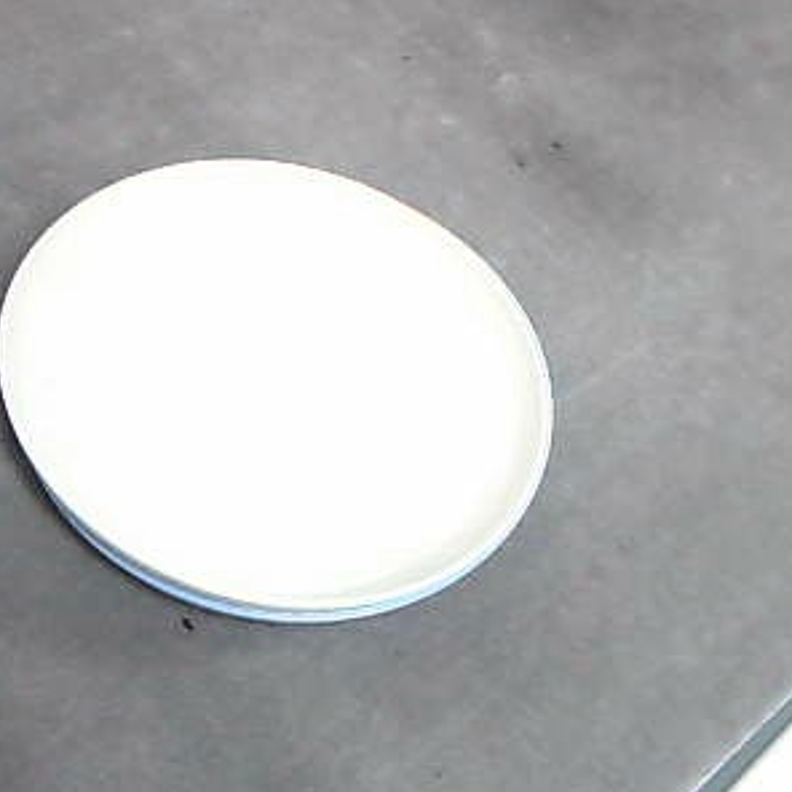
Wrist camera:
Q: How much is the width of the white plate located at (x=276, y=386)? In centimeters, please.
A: 21.1 centimeters.
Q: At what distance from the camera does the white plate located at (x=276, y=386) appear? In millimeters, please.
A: 471 millimeters.
